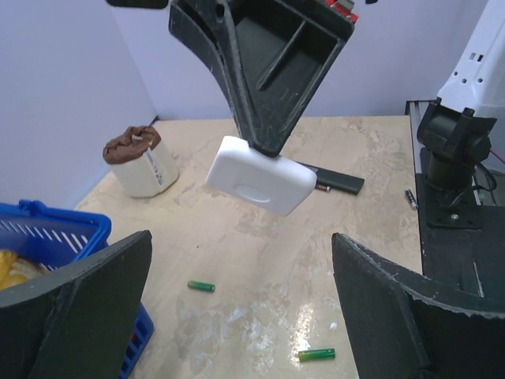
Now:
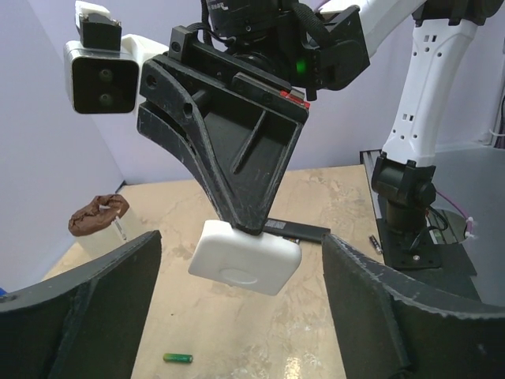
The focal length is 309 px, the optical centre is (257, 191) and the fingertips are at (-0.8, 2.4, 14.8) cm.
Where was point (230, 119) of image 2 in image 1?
[266, 28]
